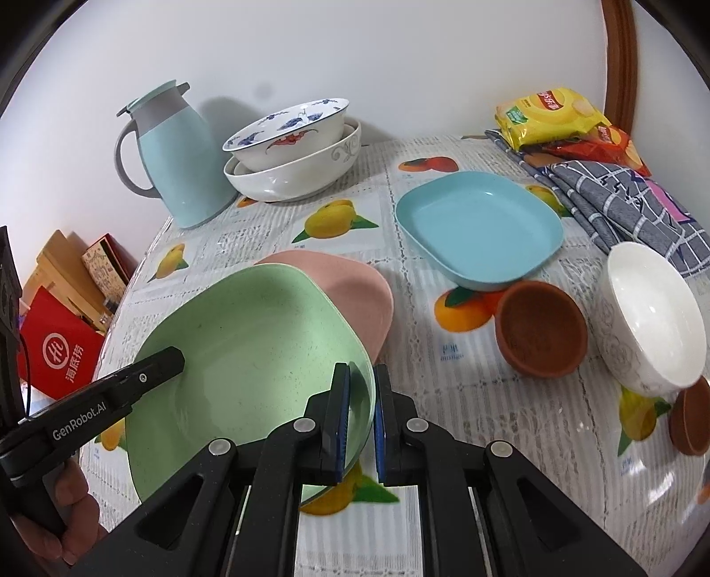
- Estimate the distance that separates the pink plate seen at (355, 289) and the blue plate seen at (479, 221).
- 14.8 cm.
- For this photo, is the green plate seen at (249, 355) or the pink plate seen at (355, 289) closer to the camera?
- The green plate.
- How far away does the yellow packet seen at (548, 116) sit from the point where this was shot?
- 25.5 cm.
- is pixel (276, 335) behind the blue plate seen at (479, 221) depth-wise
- Nope.
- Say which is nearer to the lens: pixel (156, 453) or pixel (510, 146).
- Pixel (156, 453).
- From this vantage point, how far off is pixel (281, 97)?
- 34.6 cm.
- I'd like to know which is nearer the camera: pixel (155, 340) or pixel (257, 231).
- Pixel (155, 340).
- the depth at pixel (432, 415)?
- 15.8 cm.
